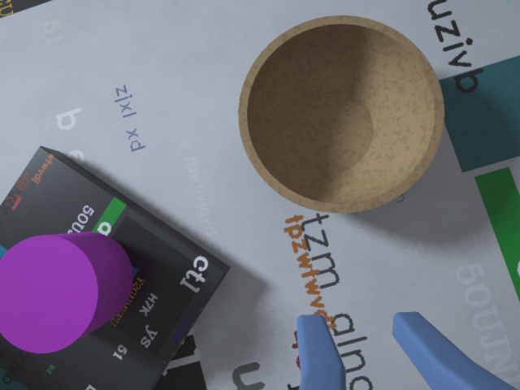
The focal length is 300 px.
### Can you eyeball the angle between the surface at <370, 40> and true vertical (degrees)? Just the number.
9

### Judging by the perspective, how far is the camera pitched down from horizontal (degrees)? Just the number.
84

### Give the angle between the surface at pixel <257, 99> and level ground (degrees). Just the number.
67

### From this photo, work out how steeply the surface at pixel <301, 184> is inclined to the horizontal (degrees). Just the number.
46

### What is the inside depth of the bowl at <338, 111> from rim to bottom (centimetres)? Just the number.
3

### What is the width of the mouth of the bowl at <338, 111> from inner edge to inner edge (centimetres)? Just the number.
9

